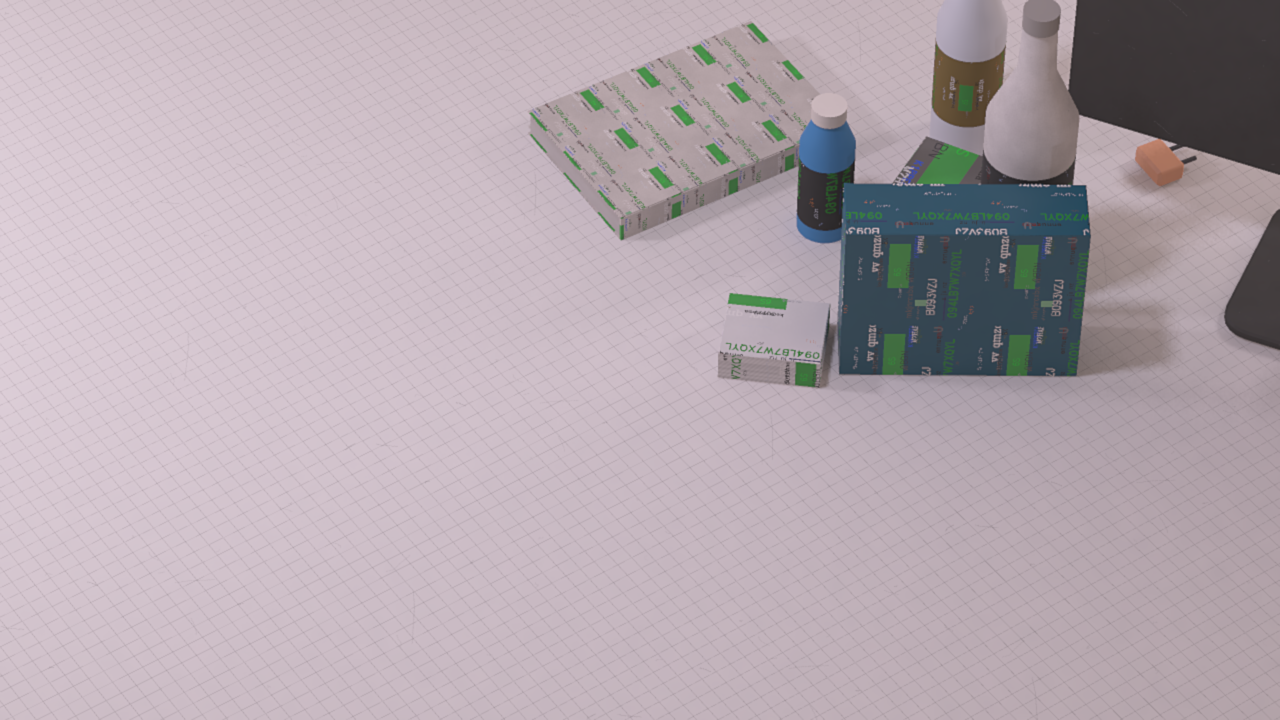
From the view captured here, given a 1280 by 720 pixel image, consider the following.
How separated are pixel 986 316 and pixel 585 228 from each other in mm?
378

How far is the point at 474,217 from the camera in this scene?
3.870 metres

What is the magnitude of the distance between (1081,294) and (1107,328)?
116 mm

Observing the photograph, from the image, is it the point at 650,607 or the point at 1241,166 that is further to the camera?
the point at 1241,166

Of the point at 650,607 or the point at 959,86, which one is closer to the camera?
the point at 650,607

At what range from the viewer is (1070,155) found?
368.8 centimetres

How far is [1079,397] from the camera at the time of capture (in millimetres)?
3723

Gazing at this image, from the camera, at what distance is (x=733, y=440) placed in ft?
12.099

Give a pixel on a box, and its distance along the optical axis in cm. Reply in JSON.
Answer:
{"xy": [962, 279], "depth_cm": 366.0}

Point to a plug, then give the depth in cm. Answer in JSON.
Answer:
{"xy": [1161, 161], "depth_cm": 389.7}

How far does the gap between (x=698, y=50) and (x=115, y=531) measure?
0.722 meters

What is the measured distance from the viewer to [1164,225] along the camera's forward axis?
3.866 meters

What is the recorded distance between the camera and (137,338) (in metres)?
3.767

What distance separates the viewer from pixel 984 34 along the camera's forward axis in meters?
3.821

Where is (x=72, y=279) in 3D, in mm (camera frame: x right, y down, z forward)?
(-478, -68, 3816)

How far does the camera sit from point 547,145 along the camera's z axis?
392.0cm

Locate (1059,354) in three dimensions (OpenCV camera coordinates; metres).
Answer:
(0.344, -0.005, 3.720)

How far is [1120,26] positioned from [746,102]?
38.1 centimetres
